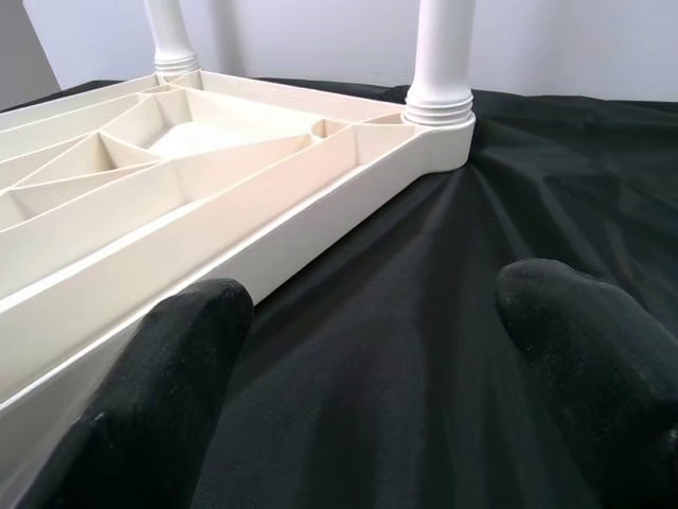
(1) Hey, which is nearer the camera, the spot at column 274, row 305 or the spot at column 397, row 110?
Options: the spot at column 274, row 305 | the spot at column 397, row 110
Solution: the spot at column 274, row 305
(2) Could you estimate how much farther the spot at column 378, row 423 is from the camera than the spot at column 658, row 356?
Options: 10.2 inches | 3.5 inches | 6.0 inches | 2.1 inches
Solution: 3.5 inches
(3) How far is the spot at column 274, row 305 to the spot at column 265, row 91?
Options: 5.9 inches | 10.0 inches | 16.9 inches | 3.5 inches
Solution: 10.0 inches
